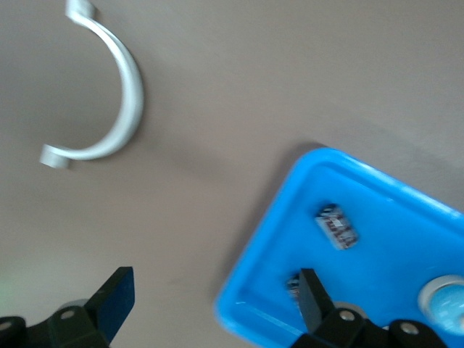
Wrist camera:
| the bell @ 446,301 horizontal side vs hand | right |
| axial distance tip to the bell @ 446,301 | 14.8 centimeters |
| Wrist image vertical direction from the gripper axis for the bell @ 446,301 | down |
